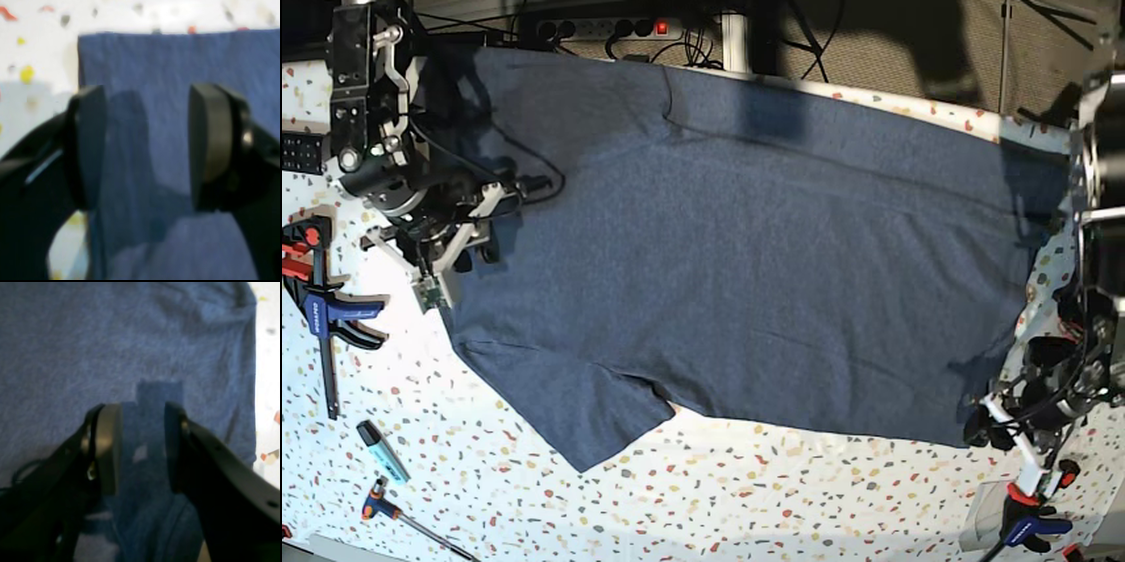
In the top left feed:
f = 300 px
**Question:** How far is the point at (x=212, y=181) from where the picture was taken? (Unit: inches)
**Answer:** 4 in

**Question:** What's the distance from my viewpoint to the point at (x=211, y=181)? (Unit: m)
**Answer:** 0.09 m

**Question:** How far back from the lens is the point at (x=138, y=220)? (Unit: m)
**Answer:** 0.19 m

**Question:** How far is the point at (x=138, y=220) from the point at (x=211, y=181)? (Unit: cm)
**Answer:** 10 cm

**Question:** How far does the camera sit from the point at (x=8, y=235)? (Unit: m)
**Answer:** 0.07 m

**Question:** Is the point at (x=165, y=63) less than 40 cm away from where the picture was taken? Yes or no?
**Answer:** Yes

